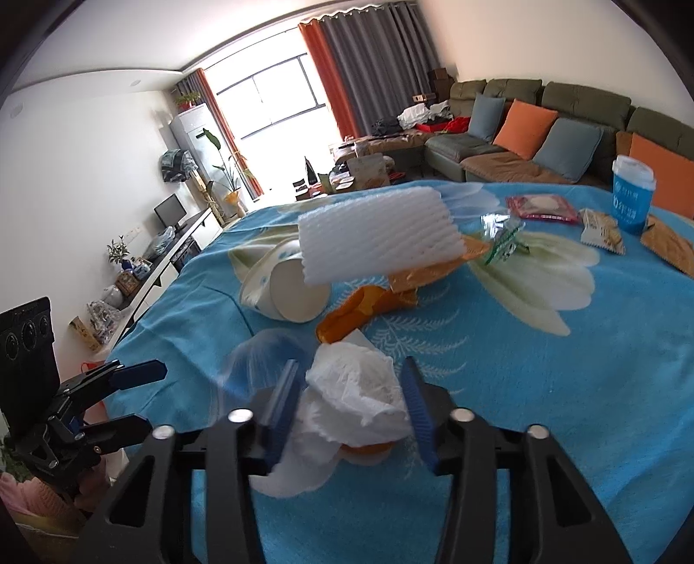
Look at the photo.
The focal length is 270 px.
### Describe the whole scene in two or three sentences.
A table with a blue, leaf-and-flower patterned cloth is littered with wrappers, a white foam sheet, crumpled white material, a tipped-over white cup and an upright blue cup with a white lid. Black gripper fingers reach in from the bottom, and another black robotic device is at the left. Behind the table is a living room with a long couch, orange and blue-grey cushions, a bright window with grey and orange curtains, and a low cabinet along the left wall.

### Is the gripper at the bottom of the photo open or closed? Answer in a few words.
Open, with its fingers apart

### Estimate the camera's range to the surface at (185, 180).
2501 millimetres

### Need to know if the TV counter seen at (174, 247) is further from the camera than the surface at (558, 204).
yes

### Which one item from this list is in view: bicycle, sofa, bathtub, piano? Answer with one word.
Sofa

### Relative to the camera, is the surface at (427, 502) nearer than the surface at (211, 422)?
yes

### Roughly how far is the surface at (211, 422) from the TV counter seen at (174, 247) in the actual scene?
2290 millimetres

